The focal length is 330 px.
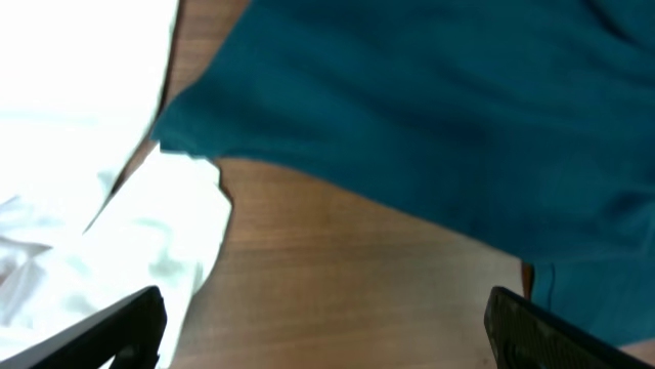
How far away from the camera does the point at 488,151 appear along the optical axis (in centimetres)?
27.0

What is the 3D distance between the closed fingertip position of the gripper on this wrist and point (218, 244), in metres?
0.156

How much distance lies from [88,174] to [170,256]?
0.227ft

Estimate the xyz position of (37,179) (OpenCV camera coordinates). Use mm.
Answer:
(-171, -3, 193)

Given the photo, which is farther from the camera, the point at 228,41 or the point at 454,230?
the point at 454,230

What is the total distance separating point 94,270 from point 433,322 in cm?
26.7

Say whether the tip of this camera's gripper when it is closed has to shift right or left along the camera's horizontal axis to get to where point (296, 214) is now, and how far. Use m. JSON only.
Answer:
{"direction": "left", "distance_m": 0.023}

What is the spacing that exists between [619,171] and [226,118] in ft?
1.157

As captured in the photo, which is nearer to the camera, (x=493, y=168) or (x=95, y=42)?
(x=95, y=42)

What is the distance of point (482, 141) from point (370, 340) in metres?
0.192

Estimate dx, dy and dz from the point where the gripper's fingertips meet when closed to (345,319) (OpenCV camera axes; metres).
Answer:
(0.015, 0.077, 0.180)

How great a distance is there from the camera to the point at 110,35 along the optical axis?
18.7 centimetres

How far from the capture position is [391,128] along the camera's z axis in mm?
246

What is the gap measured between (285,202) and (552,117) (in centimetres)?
23.3

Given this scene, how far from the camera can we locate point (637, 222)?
1.063 ft

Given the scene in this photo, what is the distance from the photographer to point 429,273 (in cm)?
28.5

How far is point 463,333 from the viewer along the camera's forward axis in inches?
12.24

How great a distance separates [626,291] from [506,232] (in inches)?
6.88

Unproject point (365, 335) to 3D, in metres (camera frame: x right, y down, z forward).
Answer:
(0.032, 0.129, 0.284)

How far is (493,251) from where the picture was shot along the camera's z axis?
0.972 feet

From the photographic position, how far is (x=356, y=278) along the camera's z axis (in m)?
0.269

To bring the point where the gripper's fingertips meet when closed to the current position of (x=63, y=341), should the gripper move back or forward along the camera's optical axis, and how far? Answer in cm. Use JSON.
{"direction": "back", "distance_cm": 3.3}

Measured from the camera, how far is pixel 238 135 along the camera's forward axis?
0.221 meters

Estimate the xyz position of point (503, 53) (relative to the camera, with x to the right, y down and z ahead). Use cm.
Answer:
(13.4, -10.1, 25.4)

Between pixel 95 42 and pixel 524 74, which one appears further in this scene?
pixel 524 74
